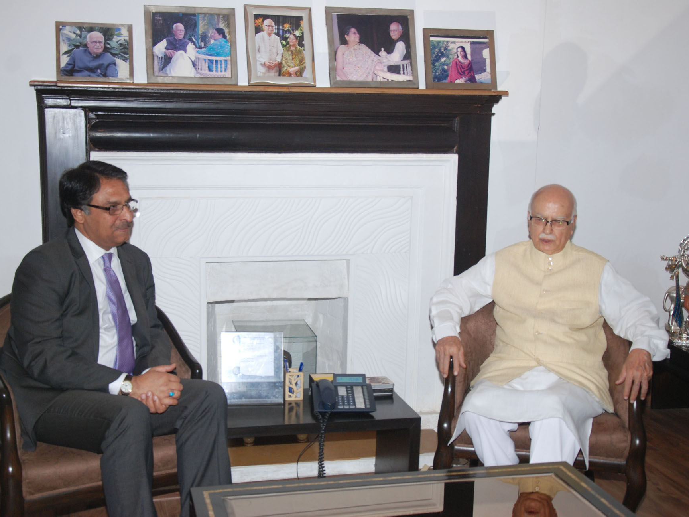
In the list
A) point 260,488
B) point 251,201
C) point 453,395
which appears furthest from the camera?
point 251,201

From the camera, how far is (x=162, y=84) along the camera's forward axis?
291 centimetres

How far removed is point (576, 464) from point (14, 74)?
268cm

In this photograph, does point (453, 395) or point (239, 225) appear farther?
point (239, 225)

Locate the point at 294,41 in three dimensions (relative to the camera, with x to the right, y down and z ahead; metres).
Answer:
(-0.22, -0.97, 3.06)

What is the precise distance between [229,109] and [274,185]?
394 mm

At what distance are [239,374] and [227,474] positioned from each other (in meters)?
0.43

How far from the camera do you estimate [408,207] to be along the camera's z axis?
3330mm

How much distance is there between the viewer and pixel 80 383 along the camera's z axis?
227 centimetres

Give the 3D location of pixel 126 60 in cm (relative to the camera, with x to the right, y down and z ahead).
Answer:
(-93, -84, 290)

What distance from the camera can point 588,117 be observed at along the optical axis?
3.49 metres

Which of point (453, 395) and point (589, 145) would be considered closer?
point (453, 395)

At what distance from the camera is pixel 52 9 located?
9.26 feet

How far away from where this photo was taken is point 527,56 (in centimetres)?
337

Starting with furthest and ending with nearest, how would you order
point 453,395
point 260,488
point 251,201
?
point 251,201 → point 453,395 → point 260,488

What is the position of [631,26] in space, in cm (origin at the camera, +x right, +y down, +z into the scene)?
(145, -117, 349)

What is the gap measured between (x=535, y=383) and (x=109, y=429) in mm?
1536

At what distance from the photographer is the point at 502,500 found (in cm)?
203

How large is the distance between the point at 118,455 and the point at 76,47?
5.60 feet

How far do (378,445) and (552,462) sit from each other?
94cm

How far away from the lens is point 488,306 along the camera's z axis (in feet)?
9.60

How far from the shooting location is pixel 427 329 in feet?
11.3

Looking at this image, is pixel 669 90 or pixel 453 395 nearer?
pixel 453 395
